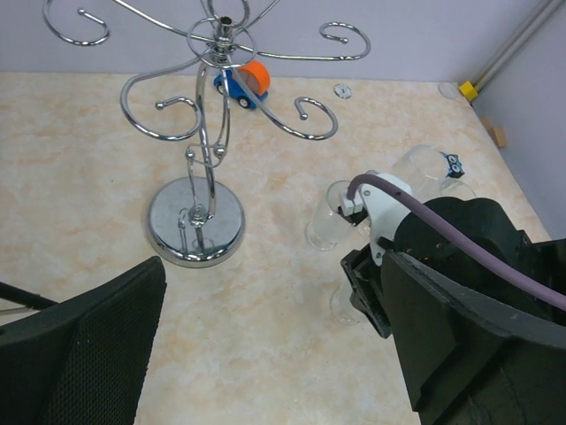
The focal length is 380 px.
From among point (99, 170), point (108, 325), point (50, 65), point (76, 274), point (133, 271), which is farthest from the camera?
point (50, 65)

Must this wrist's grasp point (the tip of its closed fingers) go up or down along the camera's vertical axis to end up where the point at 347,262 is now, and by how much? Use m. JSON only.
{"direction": "down", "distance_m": 0.029}

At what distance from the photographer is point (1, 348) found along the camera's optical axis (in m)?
0.060

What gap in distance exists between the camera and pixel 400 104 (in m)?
0.851

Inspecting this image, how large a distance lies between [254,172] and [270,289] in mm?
208

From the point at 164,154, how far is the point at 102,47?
0.213 metres

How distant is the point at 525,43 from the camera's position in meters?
0.848

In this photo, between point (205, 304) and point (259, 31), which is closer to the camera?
point (205, 304)

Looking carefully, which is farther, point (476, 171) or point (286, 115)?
point (476, 171)

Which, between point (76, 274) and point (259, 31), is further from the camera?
point (259, 31)

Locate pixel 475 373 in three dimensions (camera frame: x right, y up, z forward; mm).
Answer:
(41, -34, 81)

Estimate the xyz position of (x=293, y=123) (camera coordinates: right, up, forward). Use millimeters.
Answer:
(19, 171, 736)

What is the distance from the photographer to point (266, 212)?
62.4 centimetres

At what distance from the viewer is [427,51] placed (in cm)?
83.5

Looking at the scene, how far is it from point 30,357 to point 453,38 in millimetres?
946

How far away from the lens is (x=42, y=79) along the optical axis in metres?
0.633

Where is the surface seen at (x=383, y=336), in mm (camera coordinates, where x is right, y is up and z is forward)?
(103, -127, 395)

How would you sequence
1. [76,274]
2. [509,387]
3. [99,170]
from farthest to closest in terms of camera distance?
[99,170]
[76,274]
[509,387]

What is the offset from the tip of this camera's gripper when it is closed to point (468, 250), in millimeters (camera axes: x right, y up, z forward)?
(109, -2, 72)

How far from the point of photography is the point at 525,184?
88.9 cm

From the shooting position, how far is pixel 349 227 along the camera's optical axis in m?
0.554

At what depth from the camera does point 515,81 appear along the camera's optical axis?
2.904 ft

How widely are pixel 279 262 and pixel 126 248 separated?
221mm

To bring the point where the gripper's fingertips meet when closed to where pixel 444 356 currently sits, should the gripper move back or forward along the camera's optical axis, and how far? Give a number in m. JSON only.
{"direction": "back", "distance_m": 0.054}

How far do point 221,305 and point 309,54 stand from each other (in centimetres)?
51.8

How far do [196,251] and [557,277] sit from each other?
41.8 centimetres

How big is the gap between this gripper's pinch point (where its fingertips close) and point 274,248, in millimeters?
448
